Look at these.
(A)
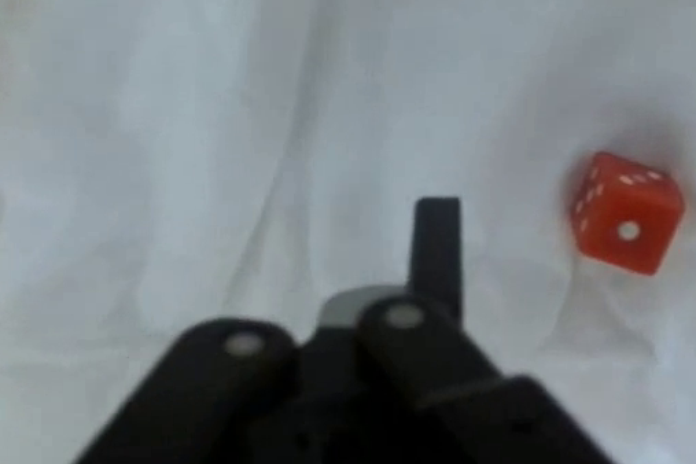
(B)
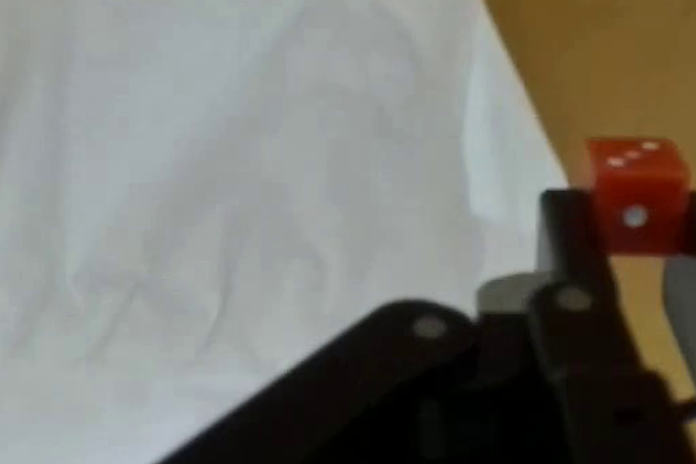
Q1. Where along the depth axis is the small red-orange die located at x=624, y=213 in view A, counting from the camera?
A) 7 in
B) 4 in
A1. A)

